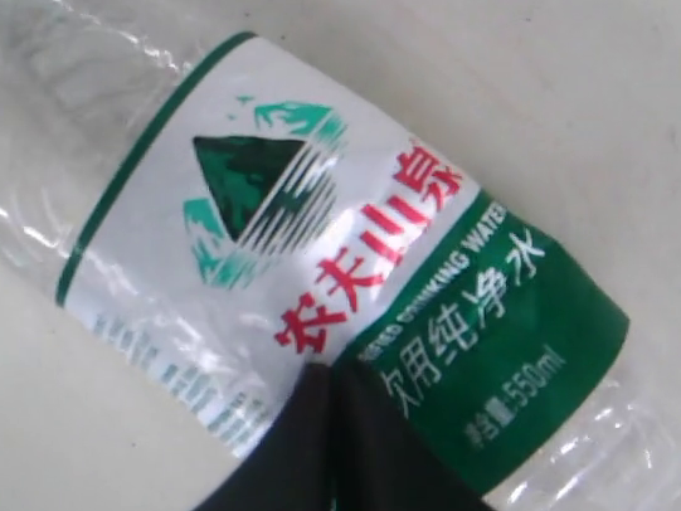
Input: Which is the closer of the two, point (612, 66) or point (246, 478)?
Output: Point (246, 478)
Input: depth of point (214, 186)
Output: 11.6 cm
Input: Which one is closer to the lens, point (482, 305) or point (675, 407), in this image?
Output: Point (482, 305)
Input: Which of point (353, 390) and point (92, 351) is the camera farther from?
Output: Point (92, 351)
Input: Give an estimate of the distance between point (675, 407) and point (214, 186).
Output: 10.4 cm
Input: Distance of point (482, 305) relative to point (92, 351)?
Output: 10.9 cm
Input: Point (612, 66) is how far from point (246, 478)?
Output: 9.6 cm
